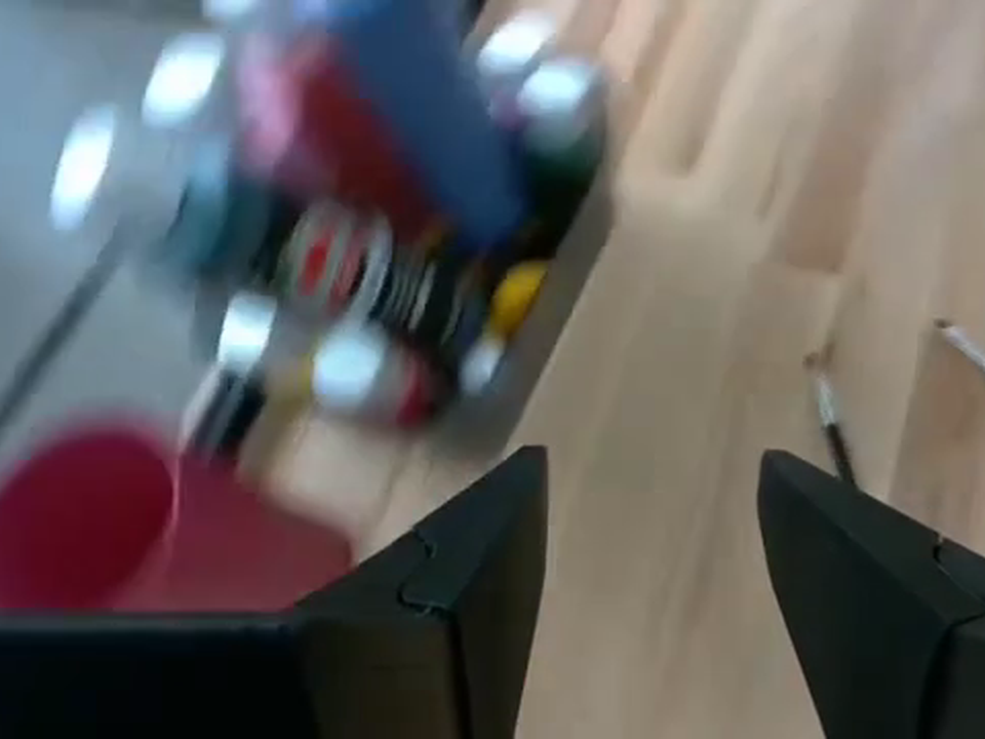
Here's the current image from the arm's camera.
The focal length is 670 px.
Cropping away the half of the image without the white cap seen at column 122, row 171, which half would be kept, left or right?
Left
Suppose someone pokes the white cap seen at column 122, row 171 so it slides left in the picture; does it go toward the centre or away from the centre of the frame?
Away from the centre
